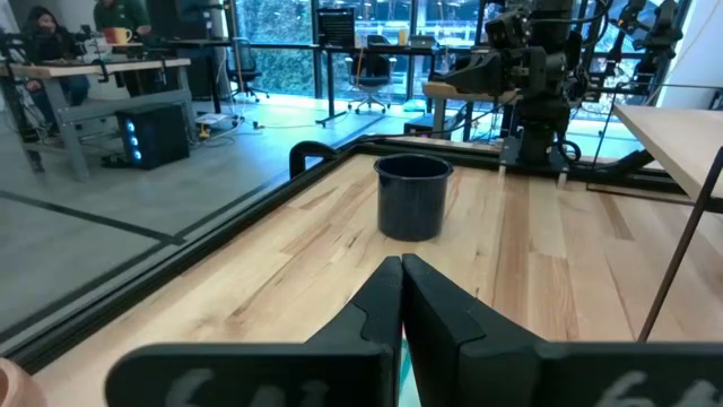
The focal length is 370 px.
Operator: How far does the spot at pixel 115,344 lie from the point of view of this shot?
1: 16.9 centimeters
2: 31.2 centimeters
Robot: 2: 31.2 centimeters
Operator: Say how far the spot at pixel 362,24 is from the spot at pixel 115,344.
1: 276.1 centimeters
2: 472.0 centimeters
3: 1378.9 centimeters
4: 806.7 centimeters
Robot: 2: 472.0 centimeters
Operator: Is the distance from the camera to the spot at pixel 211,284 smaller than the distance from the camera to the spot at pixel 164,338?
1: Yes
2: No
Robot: 2: No
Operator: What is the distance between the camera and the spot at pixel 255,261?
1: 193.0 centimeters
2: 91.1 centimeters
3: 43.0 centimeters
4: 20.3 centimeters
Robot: 3: 43.0 centimeters
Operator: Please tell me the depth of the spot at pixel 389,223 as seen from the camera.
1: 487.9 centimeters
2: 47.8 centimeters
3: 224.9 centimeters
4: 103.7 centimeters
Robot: 2: 47.8 centimeters
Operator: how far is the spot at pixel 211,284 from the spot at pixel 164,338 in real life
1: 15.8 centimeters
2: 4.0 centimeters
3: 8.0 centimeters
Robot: 3: 8.0 centimeters
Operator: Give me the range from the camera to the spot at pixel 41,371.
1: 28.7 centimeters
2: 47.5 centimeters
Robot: 1: 28.7 centimeters
